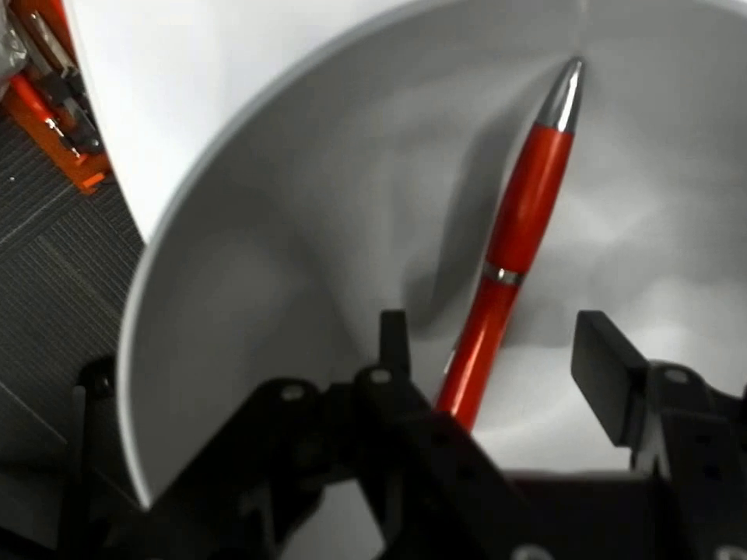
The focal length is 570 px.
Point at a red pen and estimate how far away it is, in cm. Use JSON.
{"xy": [525, 202], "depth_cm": 14.4}
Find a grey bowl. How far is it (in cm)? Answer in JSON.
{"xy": [249, 257], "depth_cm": 12.8}
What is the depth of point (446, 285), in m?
0.17
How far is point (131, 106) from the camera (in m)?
0.15
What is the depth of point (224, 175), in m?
0.10
